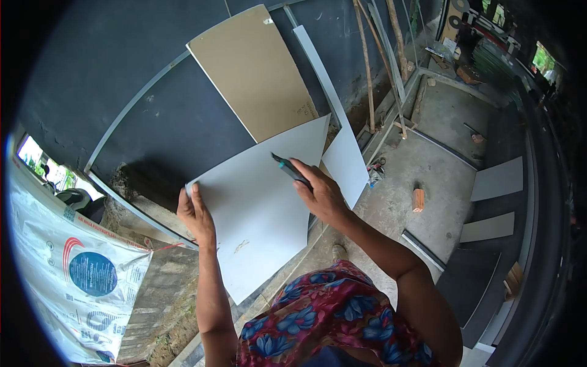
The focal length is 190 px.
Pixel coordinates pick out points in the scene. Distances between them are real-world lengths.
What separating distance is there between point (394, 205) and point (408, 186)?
211 mm

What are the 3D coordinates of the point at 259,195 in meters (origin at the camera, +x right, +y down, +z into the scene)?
(-0.121, 0.032, 0.560)

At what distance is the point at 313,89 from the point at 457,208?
4.936 ft

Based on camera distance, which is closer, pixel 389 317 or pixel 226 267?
pixel 389 317

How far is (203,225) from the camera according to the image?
30.4 centimetres

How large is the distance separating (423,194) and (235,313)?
1596 mm

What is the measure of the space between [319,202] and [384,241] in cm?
16.1

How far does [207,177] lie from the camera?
0.335 meters

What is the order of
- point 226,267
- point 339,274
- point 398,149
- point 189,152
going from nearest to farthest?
point 339,274, point 226,267, point 189,152, point 398,149

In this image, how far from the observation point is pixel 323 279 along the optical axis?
0.410 m

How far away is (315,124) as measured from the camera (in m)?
0.626

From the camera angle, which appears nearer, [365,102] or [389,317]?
[389,317]

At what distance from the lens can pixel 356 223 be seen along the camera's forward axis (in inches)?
13.47

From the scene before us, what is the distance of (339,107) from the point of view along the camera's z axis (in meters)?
0.959

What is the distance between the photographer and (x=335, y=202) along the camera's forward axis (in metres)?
0.337

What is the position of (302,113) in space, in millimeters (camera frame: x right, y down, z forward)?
(15, -340, 862)

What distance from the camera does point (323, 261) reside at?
4.021 feet

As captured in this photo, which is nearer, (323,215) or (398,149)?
(323,215)

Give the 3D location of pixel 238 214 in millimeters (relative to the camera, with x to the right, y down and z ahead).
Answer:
(-170, 82, 501)

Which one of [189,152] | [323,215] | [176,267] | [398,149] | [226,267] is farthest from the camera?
[398,149]

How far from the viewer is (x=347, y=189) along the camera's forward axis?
1207mm

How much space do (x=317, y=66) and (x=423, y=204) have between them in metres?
1.184

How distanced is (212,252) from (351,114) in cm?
185.9
